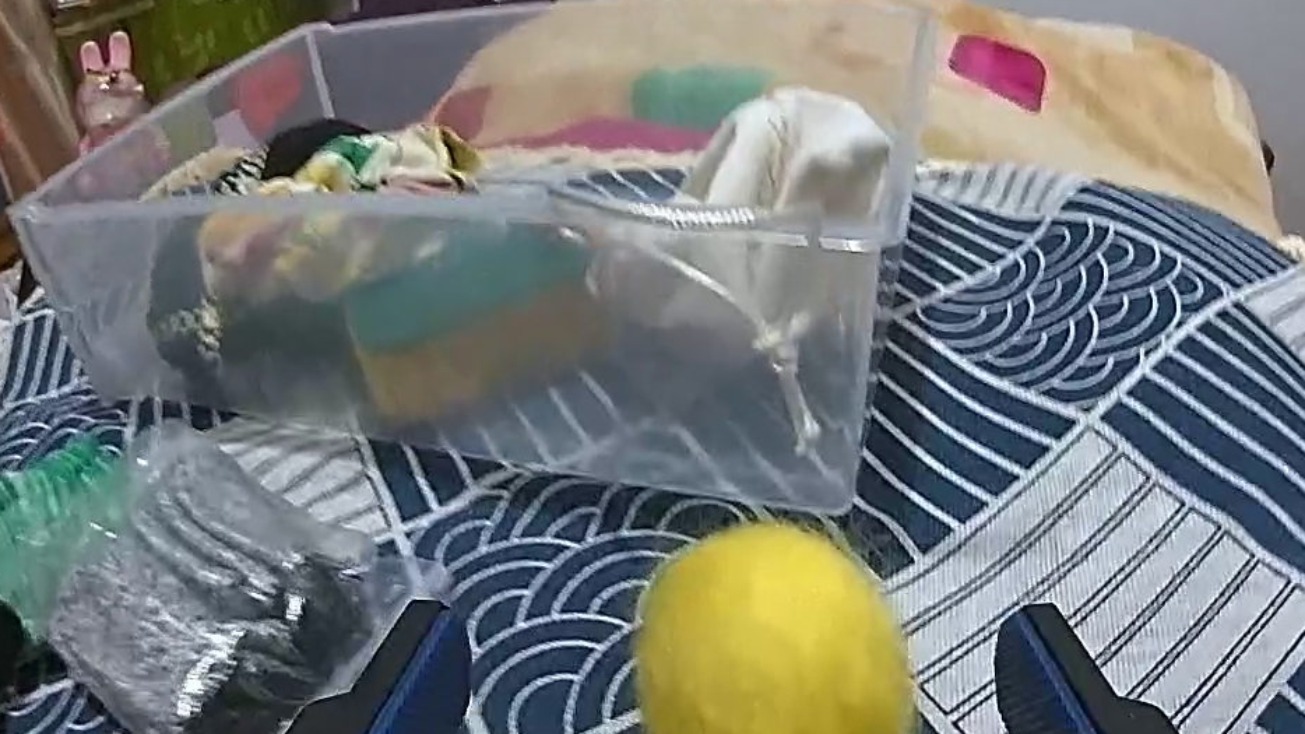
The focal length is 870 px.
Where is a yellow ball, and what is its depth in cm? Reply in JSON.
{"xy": [770, 652], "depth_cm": 11.4}
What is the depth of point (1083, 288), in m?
0.225
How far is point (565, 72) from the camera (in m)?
0.301
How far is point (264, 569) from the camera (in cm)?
14.8
